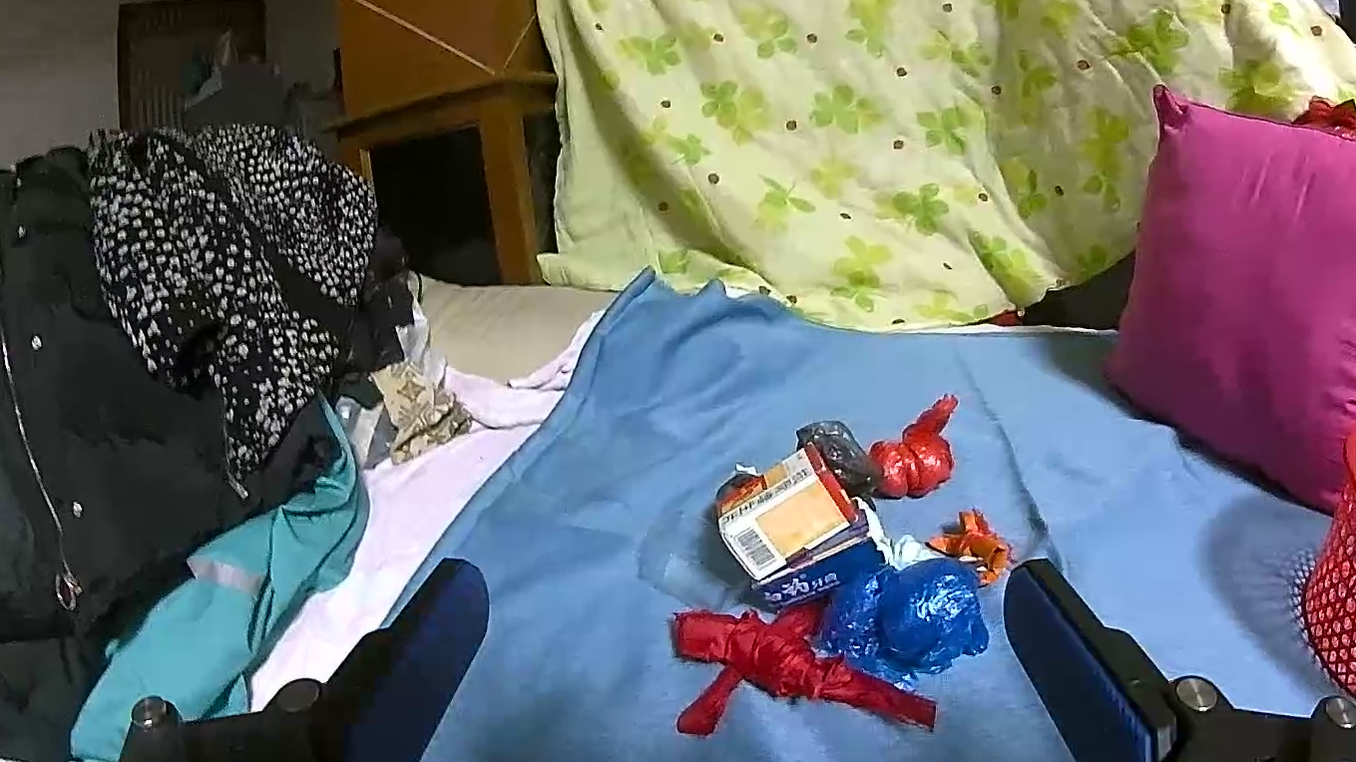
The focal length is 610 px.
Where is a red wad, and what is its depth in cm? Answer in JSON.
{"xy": [906, 461], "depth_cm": 50.8}
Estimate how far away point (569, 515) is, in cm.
52.4
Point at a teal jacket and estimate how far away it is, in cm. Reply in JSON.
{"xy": [285, 551], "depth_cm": 40.7}
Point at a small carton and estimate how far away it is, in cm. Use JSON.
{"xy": [785, 527], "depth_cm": 39.3}
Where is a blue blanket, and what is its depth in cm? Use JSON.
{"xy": [645, 419], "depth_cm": 69.1}
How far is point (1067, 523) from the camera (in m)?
0.445
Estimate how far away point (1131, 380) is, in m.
0.617
